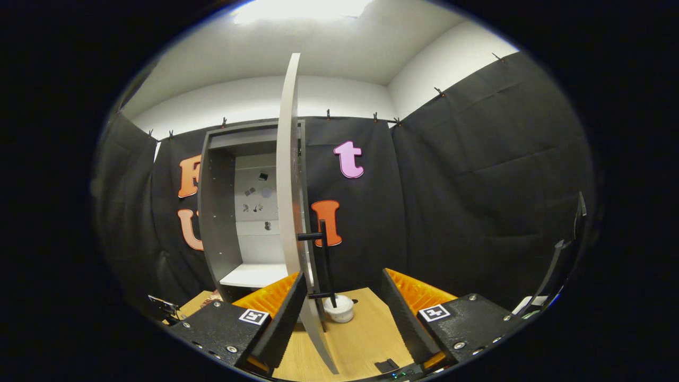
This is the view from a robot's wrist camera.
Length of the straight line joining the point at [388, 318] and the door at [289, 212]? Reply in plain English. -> About 0.621 m.
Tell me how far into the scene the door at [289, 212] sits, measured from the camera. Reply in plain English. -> It's roughly 0.143 m from the lens.
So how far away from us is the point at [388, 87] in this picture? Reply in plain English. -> I'd say 1.345 m.
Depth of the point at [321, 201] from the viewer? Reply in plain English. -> Depth: 0.797 m.
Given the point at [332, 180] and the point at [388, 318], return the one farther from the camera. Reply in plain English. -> It's the point at [332, 180].
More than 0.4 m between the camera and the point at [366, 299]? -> yep
